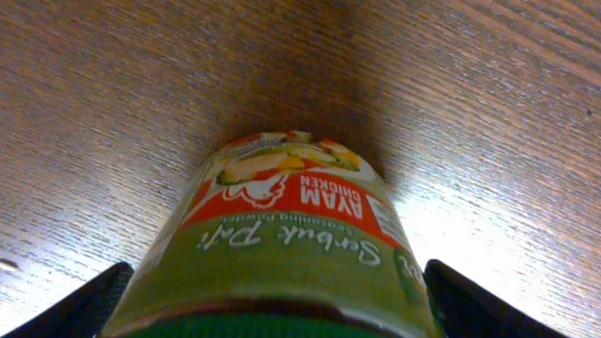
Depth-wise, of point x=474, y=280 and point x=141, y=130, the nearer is point x=141, y=130.
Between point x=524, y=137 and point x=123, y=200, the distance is 0.131 meters.
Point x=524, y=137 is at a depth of 0.095 meters.
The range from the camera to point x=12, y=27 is 0.082 meters.
